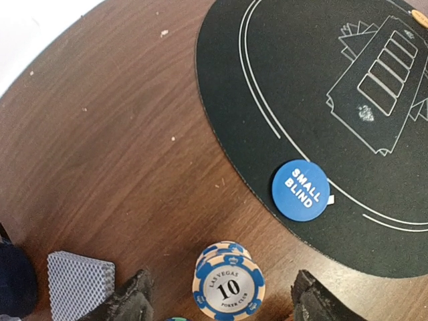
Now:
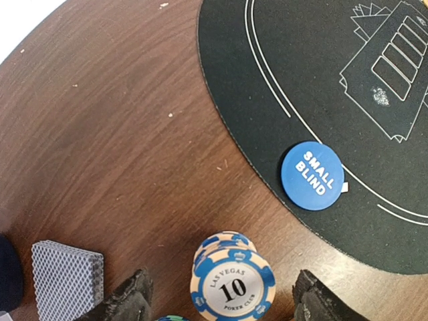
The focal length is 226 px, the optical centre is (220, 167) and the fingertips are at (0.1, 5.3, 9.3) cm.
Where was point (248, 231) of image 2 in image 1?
[243, 240]
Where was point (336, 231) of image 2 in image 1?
[323, 239]
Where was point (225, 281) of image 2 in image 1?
[222, 281]
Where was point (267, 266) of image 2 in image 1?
[257, 269]
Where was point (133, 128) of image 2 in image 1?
[140, 151]
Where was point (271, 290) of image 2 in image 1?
[261, 289]
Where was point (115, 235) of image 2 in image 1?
[125, 246]
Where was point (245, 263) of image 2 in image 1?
[238, 267]
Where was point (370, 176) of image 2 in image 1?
[355, 188]
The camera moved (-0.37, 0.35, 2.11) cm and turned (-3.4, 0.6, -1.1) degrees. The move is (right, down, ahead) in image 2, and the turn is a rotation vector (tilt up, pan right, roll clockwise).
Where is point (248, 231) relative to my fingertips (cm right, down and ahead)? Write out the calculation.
Same point in image 1: (243, 240)
Lens distortion: small
Corrected for the turn = (243, 240) rotated by (3.4, -0.6, 1.1) degrees = (239, 226)
Shift in x = 239 - 248 = -9 px, too small to triangulate
Depth ~ 14.8 cm
Right of the camera = (x - centre x) * depth / focal length = (248 - 220) * 14.8 / 226 = 1.8 cm
Down from the camera = (y - centre y) * depth / focal length = (231 - 167) * 14.8 / 226 = 4.2 cm
Offset = (right, down, depth) - fingertips = (1.8, 4.2, 14.8) - (0.1, 5.3, 9.3) = (1.7, -1.1, 5.5) cm
Between the fingers? no
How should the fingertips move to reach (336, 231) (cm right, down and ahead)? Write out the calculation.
Same point in image 1: (323, 239)
Lens distortion: large, but it mostly cancels out here
Corrected for the turn = (323, 239) rotated by (3.4, -0.6, 1.1) degrees = (317, 226)
Shift in x = 317 - 336 = -19 px
Pixels from centre = 317 - 220 = 97 px
Depth = (focal length * move right - pixels from centre * move ahead) / shift = (226 * (-0.37) - 97 * 2.11) / (-19) = (-83.62 - 204.67) / (-19) = -288.29 / (-19) = 15.2 cm
Right of the camera ~ 8.8 cm
Down from the camera ~ 4.9 cm
Offset = (right, down, depth) - fingertips = (8.8, 4.9, 15.2) - (0.1, 5.3, 9.3) = (8.7, -0.4, 5.9) cm
Between the fingers? no
